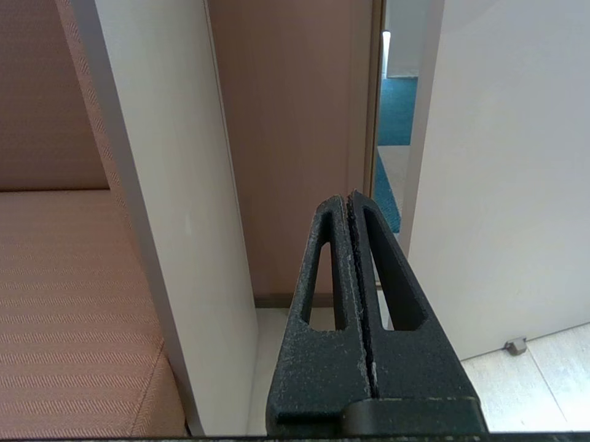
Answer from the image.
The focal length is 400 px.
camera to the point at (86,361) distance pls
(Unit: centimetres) From the lens, the point at (86,361) is about 44.2 cm away.
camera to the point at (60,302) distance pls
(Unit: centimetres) From the lens, the point at (60,302) is about 50.9 cm away.
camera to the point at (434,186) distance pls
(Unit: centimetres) From the lens, the point at (434,186) is about 61.4 cm away.
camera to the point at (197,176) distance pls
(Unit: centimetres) From the lens, the point at (197,176) is about 56.5 cm away.
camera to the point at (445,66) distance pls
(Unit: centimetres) From the lens, the point at (445,66) is about 51.0 cm away.
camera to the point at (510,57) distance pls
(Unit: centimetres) From the lens, the point at (510,57) is about 51.6 cm away.
